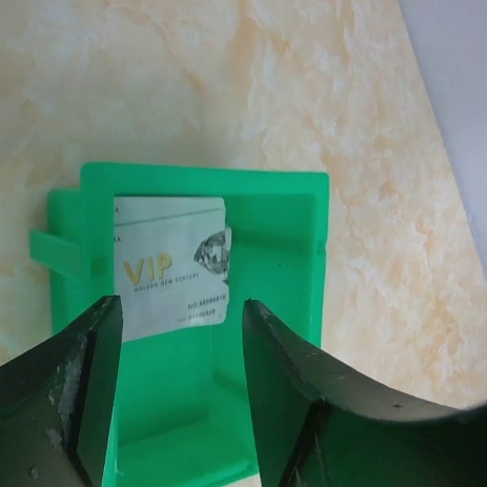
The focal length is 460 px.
**Question:** How far would the fingers have to move in a straight line to touch the green bin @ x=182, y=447? Report lengths in metres. A rough figure will do.
**Answer:** About 0.14 meters.

